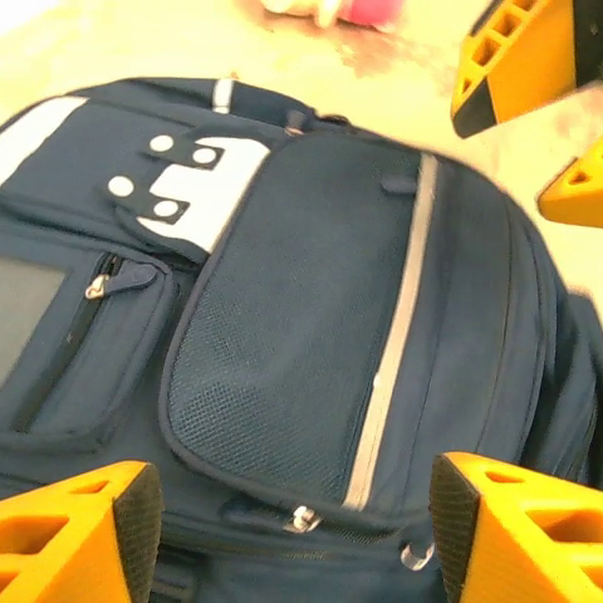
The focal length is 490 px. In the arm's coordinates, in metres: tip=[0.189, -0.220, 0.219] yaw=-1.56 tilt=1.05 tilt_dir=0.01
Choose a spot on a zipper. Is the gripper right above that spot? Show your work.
Zipper: pixel (111, 282)
Where the gripper would land: (287, 561)
Offset right in the image ≈ -0.098 m
Offset up in the image ≈ 0.131 m
Image right, in the arm's axes = (cos(yaw), sin(yaw)) = (cos(-1.56), sin(-1.56)) = (0.011, -1.000)
Image up, in the arm's axes = (-sin(yaw), cos(yaw)) = (1.000, 0.011)
Move = offset right * image right + offset up * image up = -0.098 * (0.011, -1.000) + 0.131 * (1.000, 0.011) = (0.130, 0.099) m
Goal = tip + move = (0.189, -0.220) + (0.130, 0.099) = (0.319, -0.121) m
Distance to move = sqrt(0.130^2 + 0.099^2) = 0.163 m
Lined up (within 0.02 m)? 0.163 >= 0.02, so no
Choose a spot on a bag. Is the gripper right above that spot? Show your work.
Bag: pixel (204, 279)
Where the gripper would land: (287, 561)
Offset right in the image ≈ -0.047 m
Offset up in the image ≈ 0.132 m
Image right, in the arm's axes = (cos(yaw), sin(yaw)) = (cos(-1.56), sin(-1.56)) = (0.011, -1.000)
Image up, in the arm's axes = (-sin(yaw), cos(yaw)) = (1.000, 0.011)
Move = offset right * image right + offset up * image up = -0.047 * (0.011, -1.000) + 0.132 * (1.000, 0.011) = (0.131, 0.048) m
Goal = tip + move = (0.189, -0.220) + (0.131, 0.048) = (0.320, -0.172) m
Distance to move = sqrt(0.131^2 + 0.048^2) = 0.140 m
Lined up (within 0.02 m)? 0.140 >= 0.02, so no
